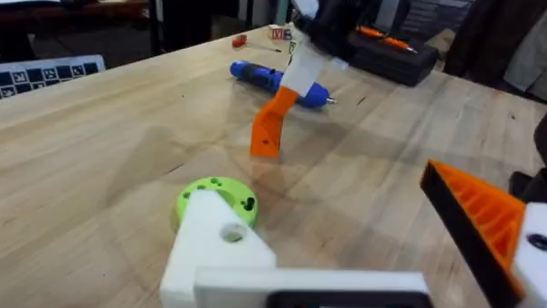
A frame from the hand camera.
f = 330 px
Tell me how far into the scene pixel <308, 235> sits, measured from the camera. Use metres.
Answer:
0.371 m.
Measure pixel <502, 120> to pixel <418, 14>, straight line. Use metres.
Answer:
1.324 m.
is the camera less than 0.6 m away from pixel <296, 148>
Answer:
Yes.
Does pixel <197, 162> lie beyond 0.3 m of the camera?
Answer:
Yes.
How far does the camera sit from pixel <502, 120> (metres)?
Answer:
0.683 m.
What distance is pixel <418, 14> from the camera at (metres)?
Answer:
1.774 m.
